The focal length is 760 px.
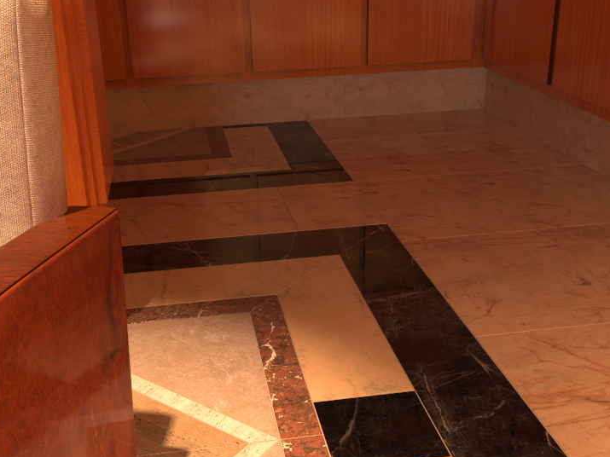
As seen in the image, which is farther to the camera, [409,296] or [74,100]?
[409,296]

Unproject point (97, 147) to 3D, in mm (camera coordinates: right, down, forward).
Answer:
(-517, -203, 1867)

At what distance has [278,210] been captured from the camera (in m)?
2.91

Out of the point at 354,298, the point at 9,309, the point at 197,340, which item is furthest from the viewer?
the point at 354,298

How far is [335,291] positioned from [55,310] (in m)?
1.25

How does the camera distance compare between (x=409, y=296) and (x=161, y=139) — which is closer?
(x=409, y=296)

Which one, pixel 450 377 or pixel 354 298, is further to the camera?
pixel 354 298

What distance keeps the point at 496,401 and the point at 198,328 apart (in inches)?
31.8

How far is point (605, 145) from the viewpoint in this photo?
320 cm

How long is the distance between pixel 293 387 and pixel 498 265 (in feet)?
3.03

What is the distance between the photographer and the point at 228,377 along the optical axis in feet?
6.05

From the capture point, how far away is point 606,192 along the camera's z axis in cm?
303

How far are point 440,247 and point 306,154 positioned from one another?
3.96ft

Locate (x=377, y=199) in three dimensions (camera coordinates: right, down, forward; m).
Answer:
(0.29, -0.12, 3.01)

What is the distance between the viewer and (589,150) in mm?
3320

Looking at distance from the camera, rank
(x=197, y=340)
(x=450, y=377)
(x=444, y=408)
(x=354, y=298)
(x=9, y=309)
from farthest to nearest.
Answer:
(x=354, y=298)
(x=197, y=340)
(x=450, y=377)
(x=444, y=408)
(x=9, y=309)

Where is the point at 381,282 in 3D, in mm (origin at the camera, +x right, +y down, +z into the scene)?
(233, 165, 2314)

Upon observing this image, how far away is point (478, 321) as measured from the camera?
2086 millimetres

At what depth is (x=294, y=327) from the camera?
206cm

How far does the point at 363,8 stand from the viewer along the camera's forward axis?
4030 millimetres

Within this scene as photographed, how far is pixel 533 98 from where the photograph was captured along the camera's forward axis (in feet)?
12.4

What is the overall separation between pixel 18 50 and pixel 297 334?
1.12 metres

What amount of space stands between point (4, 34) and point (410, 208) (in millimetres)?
1967
